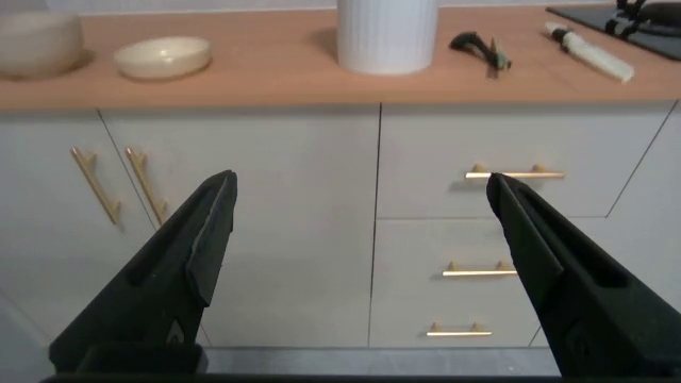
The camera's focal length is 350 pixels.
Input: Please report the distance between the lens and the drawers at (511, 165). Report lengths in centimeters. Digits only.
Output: 48.8
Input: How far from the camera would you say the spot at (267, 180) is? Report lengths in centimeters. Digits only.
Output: 50.8
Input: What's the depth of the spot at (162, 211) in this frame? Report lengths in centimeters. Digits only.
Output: 54.8
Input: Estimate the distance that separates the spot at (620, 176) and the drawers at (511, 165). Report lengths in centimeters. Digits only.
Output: 16.7
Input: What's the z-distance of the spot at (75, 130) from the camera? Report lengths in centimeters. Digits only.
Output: 45.8
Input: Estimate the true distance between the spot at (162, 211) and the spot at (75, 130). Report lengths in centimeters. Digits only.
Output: 16.1
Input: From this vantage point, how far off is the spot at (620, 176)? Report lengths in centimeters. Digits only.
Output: 49.9
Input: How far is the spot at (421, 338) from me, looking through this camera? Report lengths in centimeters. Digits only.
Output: 77.8
